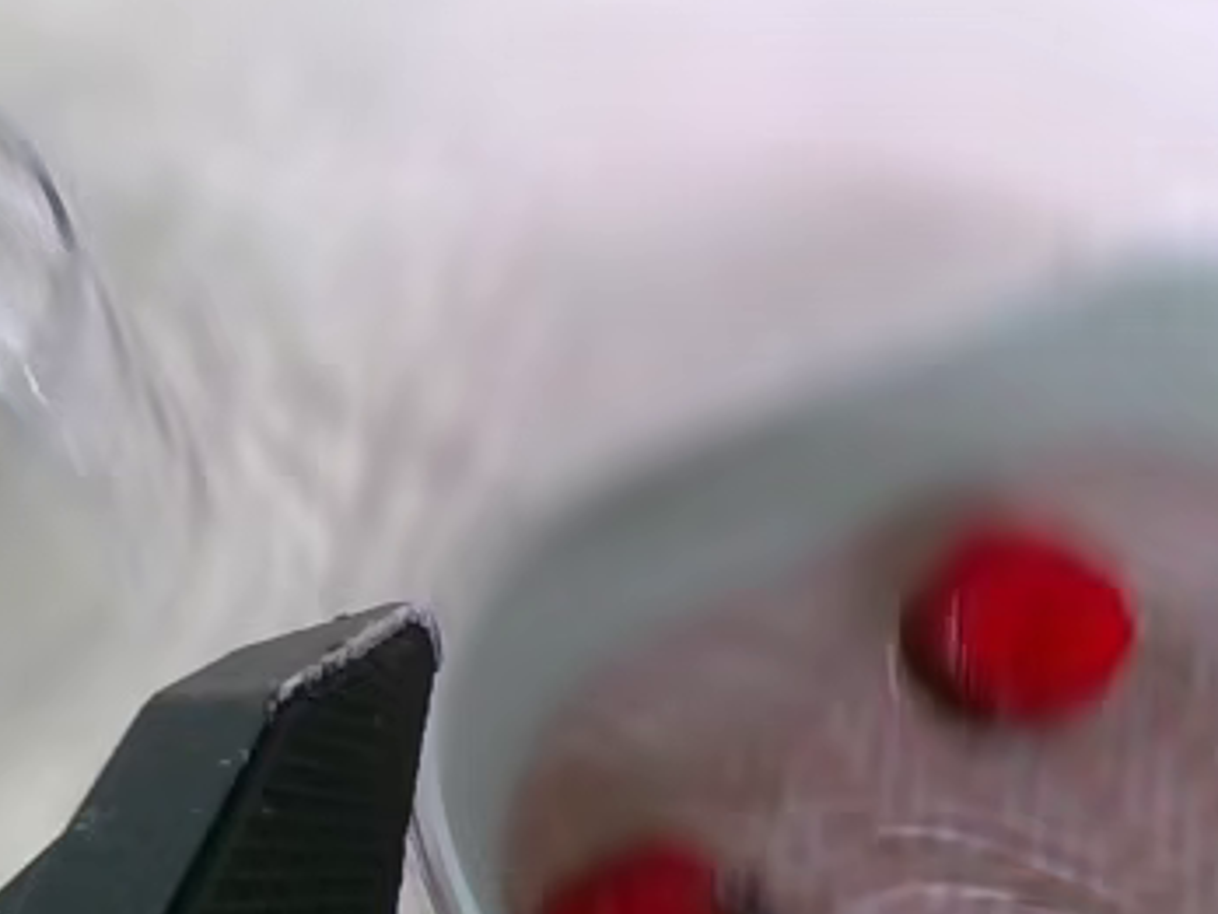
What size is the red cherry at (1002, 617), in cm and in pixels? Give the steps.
Physical size ≈ 3.1 cm
Edge pixels: (932, 568), (1103, 690)
Apparent size = sqrt((1103 - 932)^2 + (690 - 568)^2) = 210 px
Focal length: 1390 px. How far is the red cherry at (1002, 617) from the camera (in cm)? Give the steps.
Depth = focal length * physical size / apparent size = 1390 * 3.1 / 210 = 20.5 cm
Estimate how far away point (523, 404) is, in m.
0.257
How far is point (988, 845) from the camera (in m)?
0.210
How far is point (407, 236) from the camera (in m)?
0.273
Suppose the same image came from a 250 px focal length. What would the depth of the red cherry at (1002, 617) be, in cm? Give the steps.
Depth = focal length * physical size / apparent size = 250 * 3.1 / 210 = 3.7 cm
